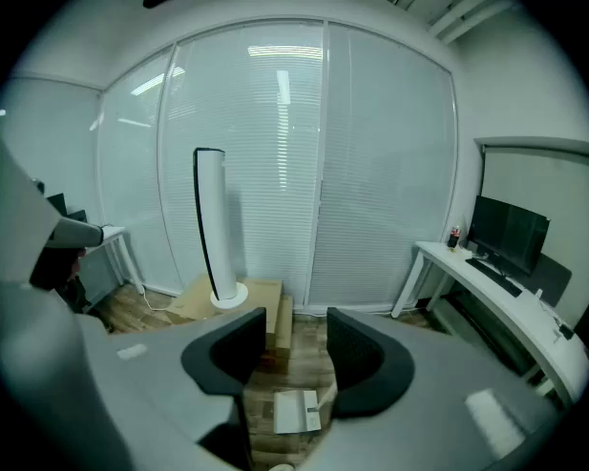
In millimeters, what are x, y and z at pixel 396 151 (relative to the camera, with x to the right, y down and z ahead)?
(669, -561, 765)

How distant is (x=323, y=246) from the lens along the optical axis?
99.8 cm

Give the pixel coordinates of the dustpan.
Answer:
[299,410]

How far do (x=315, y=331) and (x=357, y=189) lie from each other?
1.109 m

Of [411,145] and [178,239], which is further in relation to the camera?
[178,239]

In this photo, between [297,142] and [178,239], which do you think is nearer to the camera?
[297,142]

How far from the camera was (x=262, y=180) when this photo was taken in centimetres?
85.3

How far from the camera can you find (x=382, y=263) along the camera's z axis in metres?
1.046

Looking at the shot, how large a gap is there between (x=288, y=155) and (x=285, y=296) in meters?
0.975

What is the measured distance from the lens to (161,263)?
107.5 cm

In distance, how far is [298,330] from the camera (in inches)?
40.74

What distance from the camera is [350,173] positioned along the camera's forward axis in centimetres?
82.9

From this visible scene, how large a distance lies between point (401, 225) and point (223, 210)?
1174 mm

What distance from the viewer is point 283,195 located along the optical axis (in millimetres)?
884

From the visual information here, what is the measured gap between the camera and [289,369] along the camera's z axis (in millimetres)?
742

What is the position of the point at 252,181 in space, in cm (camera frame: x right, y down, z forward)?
(-26.0, -33.6, 85.5)

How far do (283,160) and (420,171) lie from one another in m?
0.959
